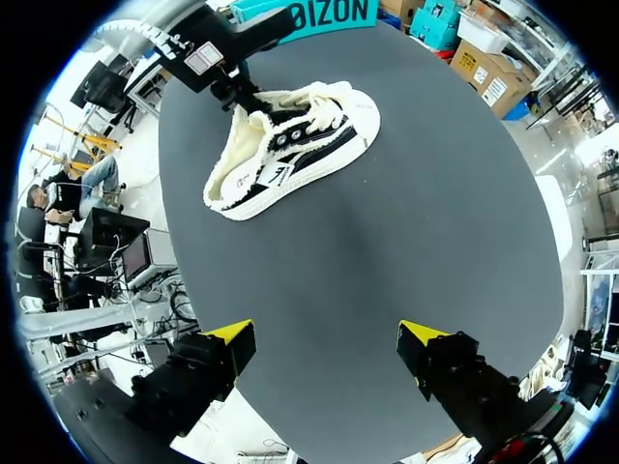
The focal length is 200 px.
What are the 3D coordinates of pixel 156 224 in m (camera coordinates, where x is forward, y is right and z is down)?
(1.159, -1.266, -0.162)

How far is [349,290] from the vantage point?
0.811 ft

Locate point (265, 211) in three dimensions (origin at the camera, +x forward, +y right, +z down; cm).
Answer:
(26.3, -7.7, -4.7)

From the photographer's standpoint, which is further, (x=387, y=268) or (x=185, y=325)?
(x=185, y=325)

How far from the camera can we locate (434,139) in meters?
0.257

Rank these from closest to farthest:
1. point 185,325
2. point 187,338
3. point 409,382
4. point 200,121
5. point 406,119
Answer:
point 187,338
point 409,382
point 406,119
point 200,121
point 185,325

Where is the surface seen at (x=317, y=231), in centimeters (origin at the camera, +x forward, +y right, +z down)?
(25.6, -0.6, -1.8)

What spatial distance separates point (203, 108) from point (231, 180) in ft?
0.854

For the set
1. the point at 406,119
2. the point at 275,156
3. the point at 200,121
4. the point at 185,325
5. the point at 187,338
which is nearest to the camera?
the point at 187,338

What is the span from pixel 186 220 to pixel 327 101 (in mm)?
269

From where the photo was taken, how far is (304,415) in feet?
0.768

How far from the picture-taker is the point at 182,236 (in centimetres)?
27.1

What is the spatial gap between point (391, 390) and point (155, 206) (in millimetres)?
1788

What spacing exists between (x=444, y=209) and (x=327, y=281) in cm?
19.2

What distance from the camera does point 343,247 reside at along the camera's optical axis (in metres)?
0.252

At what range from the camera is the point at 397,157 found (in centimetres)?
25.8

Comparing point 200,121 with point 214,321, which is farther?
point 200,121

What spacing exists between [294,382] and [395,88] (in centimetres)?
51.1

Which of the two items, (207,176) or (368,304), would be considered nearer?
(368,304)

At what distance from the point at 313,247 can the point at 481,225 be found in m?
0.256

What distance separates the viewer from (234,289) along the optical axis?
0.844 ft

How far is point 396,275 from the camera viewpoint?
0.245m

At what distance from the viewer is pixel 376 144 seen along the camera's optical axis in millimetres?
261
